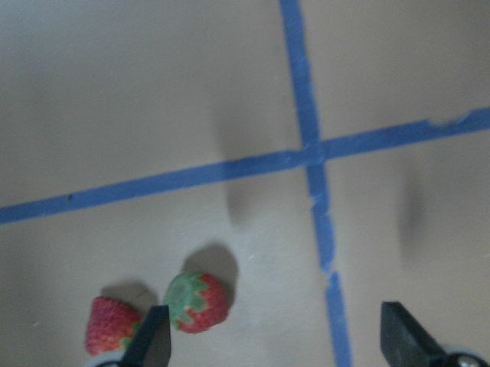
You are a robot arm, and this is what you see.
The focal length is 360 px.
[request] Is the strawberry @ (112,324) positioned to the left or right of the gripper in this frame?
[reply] left
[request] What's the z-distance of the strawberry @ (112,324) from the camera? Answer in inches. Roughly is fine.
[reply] 8 inches
